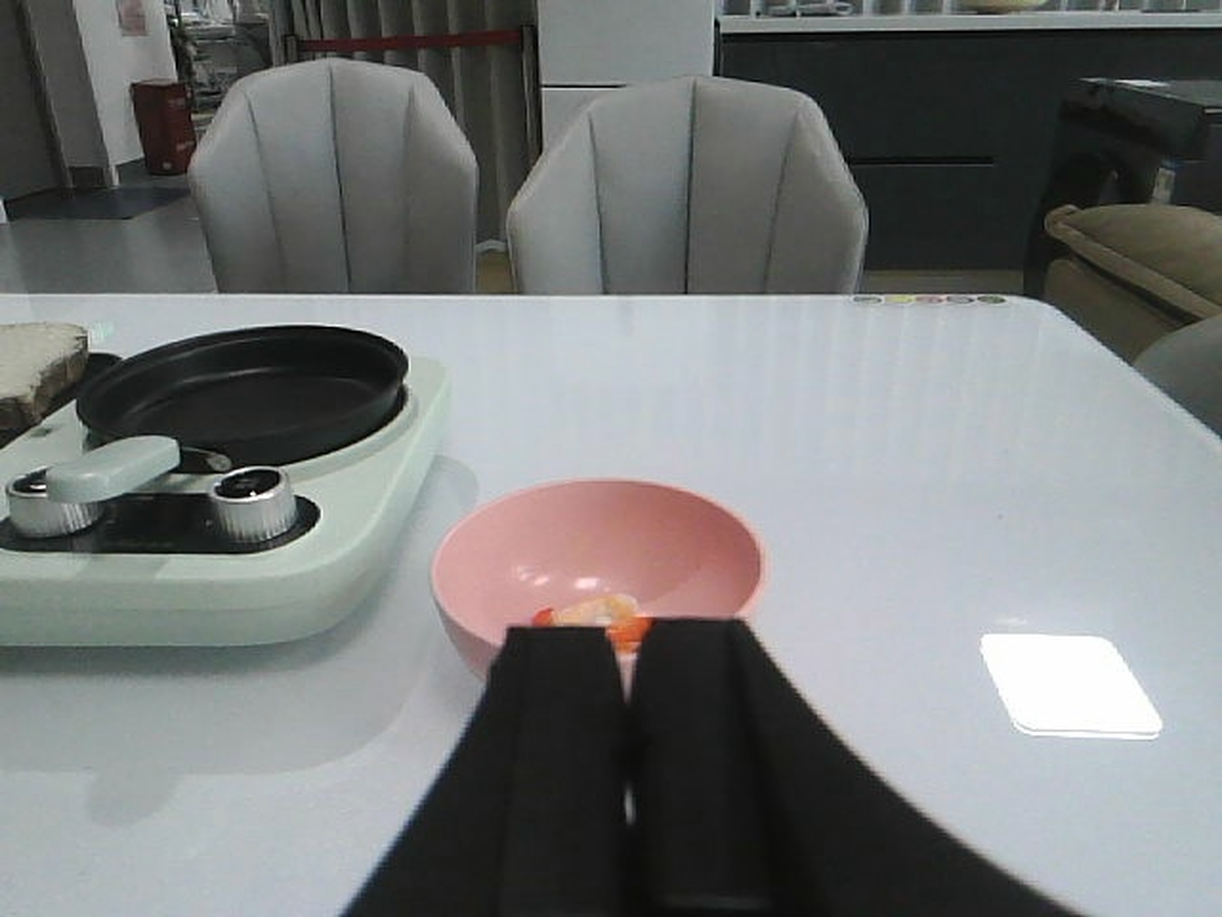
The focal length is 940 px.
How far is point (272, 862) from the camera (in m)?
0.314
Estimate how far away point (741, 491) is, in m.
0.542
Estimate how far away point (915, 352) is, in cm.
75.0
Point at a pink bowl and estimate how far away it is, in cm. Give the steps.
Location: (602, 554)
Endpoints: (437, 596), (746, 526)
Span in pixels = √((746 − 437)² + (596 − 526)²) = 317 px
Physical span ≈ 13.0 cm
Distance = focal length × physical span / span in pixels = 940 × 13.0 / 317 = 38.5 cm
